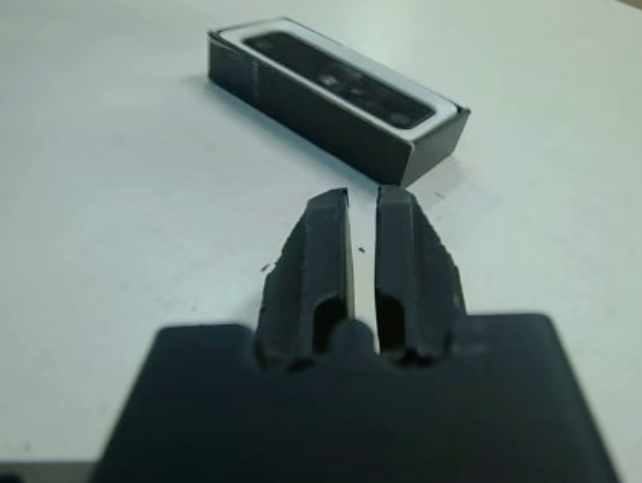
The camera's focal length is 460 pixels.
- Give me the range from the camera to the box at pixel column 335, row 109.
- The box at pixel column 335, row 109 sits about 16.8 cm away.
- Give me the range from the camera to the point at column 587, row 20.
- The point at column 587, row 20 sits about 43.0 cm away.
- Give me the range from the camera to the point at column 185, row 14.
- The point at column 185, row 14 sits about 25.7 cm away.
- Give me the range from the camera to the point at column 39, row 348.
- The point at column 39, row 348 sits about 10.6 cm away.
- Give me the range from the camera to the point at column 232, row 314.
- The point at column 232, row 314 sits about 11.9 cm away.
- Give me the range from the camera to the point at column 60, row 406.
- The point at column 60, row 406 sits about 9.7 cm away.
